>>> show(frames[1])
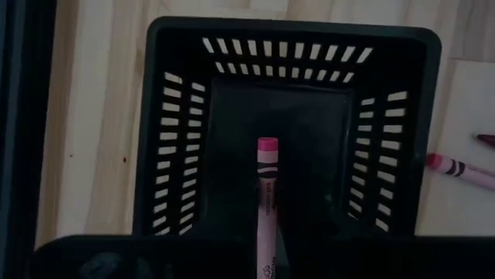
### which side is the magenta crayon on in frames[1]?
Right

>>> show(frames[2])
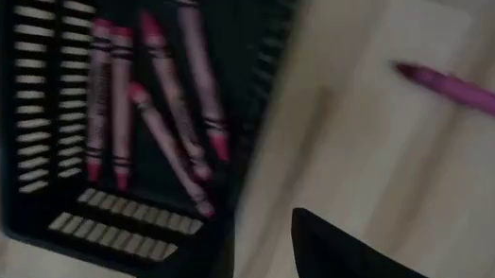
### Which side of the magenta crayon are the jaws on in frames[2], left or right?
Left

